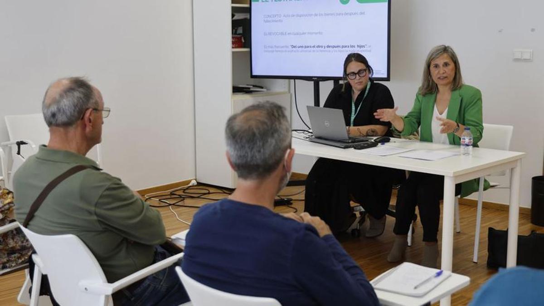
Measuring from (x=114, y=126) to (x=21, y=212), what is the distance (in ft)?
10.5

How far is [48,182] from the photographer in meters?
2.29

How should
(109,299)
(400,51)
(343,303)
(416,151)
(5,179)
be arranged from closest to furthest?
(343,303), (109,299), (416,151), (5,179), (400,51)

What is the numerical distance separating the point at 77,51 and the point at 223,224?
12.7 ft

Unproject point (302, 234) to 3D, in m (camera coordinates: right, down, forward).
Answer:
(0.07, 0.20, 1.64)

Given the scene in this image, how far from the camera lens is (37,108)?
16.5 feet

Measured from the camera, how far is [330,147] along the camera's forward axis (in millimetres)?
3879

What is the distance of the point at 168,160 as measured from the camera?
6016mm

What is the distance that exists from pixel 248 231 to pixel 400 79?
13.7 feet

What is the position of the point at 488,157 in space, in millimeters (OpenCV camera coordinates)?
(1131, 24, 3500)

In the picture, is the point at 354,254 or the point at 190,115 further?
the point at 190,115

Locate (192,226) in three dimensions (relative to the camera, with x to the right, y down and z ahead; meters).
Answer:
(-0.21, 0.20, 1.80)

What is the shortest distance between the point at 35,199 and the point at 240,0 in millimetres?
4112

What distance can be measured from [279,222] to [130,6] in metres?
4.26

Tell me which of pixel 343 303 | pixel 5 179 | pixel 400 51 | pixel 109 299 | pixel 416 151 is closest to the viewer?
pixel 343 303

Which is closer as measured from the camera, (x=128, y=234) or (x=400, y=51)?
(x=128, y=234)

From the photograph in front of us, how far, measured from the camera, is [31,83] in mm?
4957

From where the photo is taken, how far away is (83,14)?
5.23 m

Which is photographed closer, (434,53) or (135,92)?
(434,53)

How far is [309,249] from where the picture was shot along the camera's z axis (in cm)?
164

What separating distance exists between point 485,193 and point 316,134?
6.32 feet

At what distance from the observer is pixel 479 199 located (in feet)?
13.1

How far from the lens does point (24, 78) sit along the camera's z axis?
4914mm
